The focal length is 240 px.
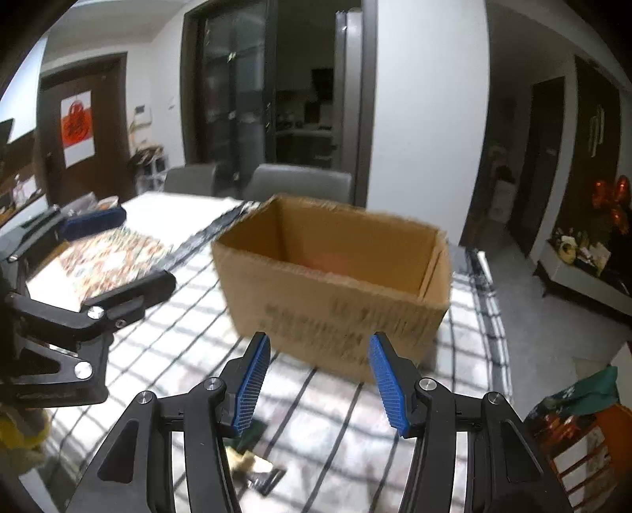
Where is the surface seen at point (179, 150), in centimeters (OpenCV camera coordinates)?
(-122.0, -106.0, 166.7)

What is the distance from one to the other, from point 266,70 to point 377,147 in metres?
0.929

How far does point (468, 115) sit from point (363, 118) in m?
0.564

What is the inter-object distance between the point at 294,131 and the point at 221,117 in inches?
73.70

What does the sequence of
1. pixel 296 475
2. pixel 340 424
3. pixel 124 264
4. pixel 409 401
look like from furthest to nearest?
pixel 124 264, pixel 340 424, pixel 296 475, pixel 409 401

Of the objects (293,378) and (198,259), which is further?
(198,259)

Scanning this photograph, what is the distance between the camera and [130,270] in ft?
1.440

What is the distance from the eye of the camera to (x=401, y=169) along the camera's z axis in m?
1.182

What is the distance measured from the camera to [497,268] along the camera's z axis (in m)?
1.750

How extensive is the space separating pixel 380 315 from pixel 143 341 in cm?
34.4

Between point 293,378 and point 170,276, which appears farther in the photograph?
point 293,378

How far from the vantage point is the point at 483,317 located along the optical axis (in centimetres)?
34.9

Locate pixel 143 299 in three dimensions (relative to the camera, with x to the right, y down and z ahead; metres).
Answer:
(-0.081, 0.013, 0.091)

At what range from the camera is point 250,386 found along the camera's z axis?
8.5cm

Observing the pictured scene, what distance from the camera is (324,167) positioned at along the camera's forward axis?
3248mm

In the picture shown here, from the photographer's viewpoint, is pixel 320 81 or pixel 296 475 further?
pixel 320 81

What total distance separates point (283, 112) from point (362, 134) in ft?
9.315

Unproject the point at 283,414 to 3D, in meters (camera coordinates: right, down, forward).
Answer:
(-0.040, 0.157, 0.233)

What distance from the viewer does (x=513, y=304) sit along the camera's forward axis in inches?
54.04

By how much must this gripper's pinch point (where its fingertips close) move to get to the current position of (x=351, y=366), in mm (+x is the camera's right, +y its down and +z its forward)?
(33, 67, 121)

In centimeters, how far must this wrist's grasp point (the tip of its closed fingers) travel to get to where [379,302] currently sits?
6.9

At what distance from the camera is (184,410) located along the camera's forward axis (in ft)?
0.201

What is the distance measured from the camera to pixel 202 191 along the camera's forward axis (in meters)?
0.833

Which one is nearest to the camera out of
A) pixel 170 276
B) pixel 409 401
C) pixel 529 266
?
pixel 409 401

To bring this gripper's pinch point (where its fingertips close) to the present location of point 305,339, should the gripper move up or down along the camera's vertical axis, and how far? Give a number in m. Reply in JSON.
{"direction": "down", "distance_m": 0.035}

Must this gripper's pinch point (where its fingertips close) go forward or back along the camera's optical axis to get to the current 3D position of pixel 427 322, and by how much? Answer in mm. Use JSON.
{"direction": "forward", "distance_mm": 46}

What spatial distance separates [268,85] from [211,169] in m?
0.939
